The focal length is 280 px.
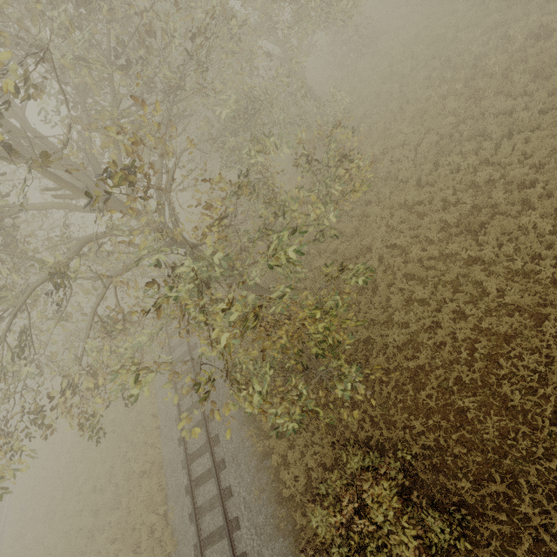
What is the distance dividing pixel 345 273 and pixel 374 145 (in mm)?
7276

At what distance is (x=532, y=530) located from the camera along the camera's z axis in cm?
689

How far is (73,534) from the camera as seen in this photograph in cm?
1592

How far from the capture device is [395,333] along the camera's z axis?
10.2 metres

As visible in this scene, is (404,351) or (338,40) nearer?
(404,351)

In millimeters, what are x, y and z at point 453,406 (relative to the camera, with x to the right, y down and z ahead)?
(5608, 4077, 8906)

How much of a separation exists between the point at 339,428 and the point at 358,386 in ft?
12.7

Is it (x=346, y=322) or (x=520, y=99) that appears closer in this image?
(x=346, y=322)

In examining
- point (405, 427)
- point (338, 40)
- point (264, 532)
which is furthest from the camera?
point (338, 40)

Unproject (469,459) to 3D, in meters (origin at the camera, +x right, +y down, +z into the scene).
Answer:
(5.62, 5.34, 8.20)

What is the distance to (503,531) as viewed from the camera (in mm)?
7277

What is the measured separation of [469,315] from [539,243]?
123 inches

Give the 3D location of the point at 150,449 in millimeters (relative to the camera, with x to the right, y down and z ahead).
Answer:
(-6979, 9297, 15141)

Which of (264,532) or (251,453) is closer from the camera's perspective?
(264,532)

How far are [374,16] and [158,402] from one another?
1153 inches

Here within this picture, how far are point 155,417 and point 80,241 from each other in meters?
13.0

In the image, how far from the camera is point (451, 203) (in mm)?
11664

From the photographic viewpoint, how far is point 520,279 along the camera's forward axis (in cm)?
919

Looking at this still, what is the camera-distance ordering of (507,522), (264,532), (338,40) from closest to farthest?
(507,522) → (264,532) → (338,40)

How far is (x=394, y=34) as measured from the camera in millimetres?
17906

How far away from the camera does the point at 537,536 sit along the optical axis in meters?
6.95

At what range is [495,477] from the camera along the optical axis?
758 cm

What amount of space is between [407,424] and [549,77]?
14991mm
